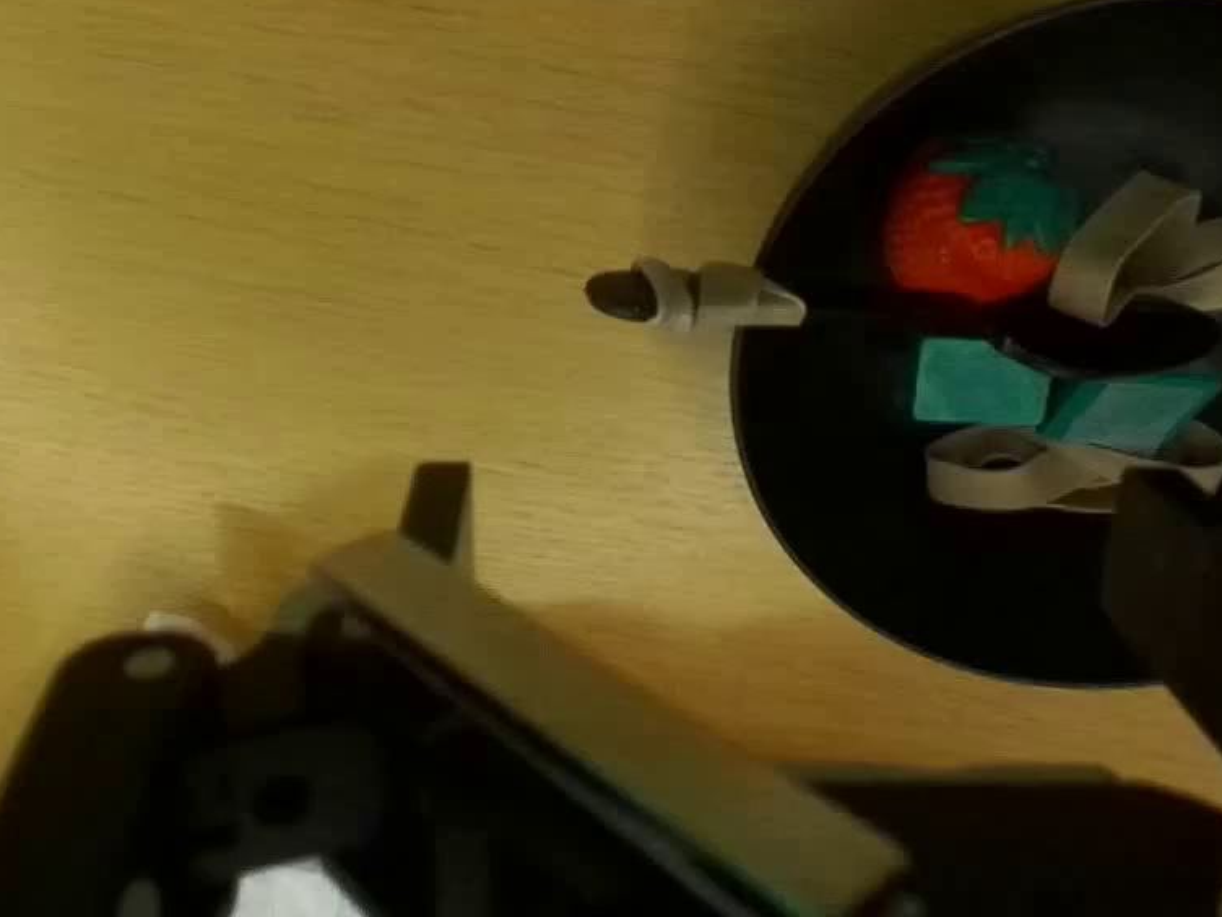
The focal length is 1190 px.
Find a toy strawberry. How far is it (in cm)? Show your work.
Position in the image: (980, 220)
Endpoints: (888, 200), (1069, 236)
Apparent size = √((1069 − 888)² + (236 − 200)²) = 185 px
Physical size ≈ 4.2 cm
Depth = focal length × physical size ÷ apparent size = 1190 × 4.2 ÷ 185 = 27.0 cm
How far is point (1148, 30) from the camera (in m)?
0.270
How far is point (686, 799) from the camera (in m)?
0.082
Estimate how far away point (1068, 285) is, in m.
0.277
